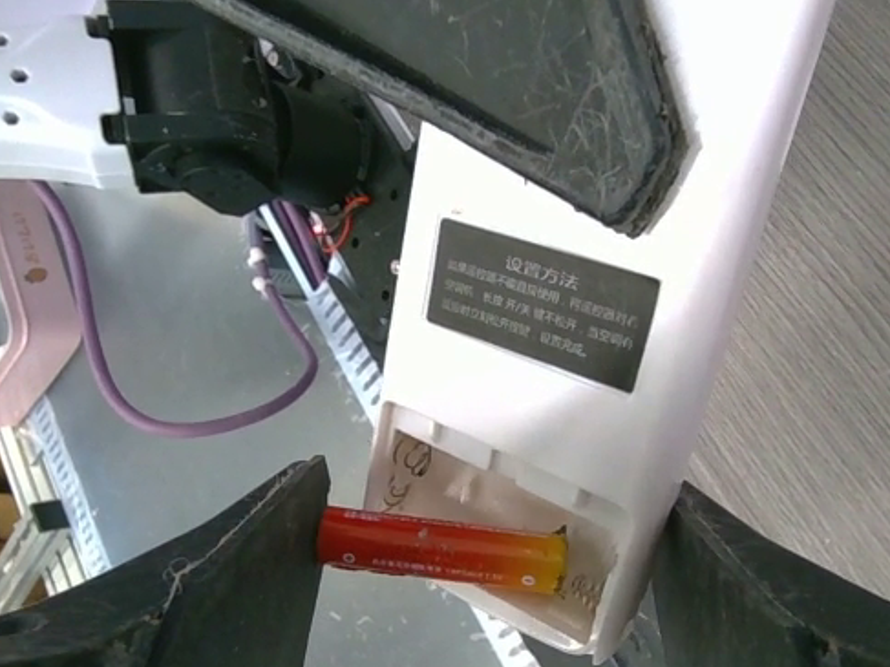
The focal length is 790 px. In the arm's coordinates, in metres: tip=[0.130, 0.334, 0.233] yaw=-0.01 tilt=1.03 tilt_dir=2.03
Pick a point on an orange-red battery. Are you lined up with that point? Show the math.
Orange-red battery: at (366, 541)
Spot straight below the gripper: (487, 482)
Error right in the image ≈ -0.008 m
Error up in the image ≈ -0.008 m
Image right, in the arm's axes = (cos(yaw), sin(yaw)) = (cos(-0.01), sin(-0.01)) = (1.000, -0.010)
Image up, in the arm's axes = (-sin(yaw), cos(yaw)) = (0.010, 1.000)
Move = error right · image right + error up · image up = -0.008 · (1.000, -0.010) + (-0.008) · (0.010, 1.000) = (-0.008, -0.008) m
Target = tip + move = (0.130, 0.334) + (-0.008, -0.008) = (0.122, 0.326) m
Length of the move = √((-0.008)² + (-0.008)²) = 0.011 m
Lined up (within 0.02 m)? 0.011 < 0.02, so yes
